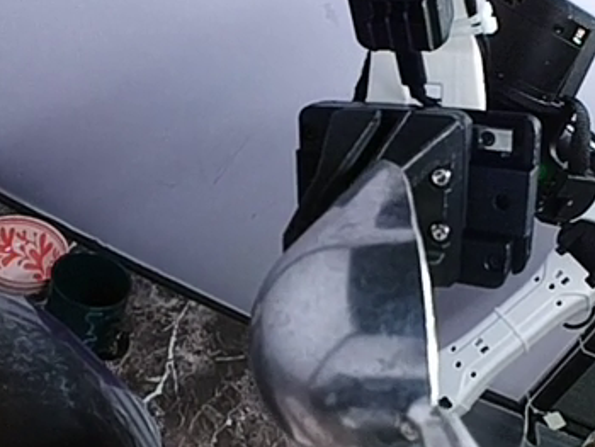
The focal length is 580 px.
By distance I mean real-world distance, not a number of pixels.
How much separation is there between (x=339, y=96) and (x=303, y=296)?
573 millimetres

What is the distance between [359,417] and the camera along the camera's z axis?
10.2 centimetres

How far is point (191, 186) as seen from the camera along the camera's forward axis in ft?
2.468

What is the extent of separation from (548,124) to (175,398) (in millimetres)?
482

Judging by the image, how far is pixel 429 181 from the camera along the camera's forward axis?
0.204 metres

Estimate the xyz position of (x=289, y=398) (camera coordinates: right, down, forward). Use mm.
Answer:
(-2, 34, 110)

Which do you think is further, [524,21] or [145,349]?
[145,349]

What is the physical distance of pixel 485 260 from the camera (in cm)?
22.3

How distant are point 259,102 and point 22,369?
0.485 metres

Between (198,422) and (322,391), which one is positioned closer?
(322,391)

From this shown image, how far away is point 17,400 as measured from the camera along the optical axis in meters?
0.276

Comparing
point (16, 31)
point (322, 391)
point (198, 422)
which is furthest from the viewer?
point (16, 31)

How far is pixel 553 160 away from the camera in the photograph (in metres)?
0.304

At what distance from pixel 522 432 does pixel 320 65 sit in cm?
59.0

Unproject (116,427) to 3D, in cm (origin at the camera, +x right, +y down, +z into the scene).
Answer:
(-8.3, 9.2, 24.7)

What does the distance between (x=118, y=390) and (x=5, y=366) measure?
76 mm

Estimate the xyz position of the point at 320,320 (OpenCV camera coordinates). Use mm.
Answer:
(4, 18, 109)

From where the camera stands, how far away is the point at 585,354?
0.735m

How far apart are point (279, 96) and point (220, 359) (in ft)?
1.053

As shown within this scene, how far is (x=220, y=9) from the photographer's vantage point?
641mm

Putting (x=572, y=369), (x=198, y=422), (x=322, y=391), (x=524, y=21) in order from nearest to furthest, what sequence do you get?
(x=322, y=391), (x=524, y=21), (x=198, y=422), (x=572, y=369)

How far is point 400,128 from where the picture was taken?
0.202 metres

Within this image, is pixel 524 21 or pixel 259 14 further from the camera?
pixel 259 14
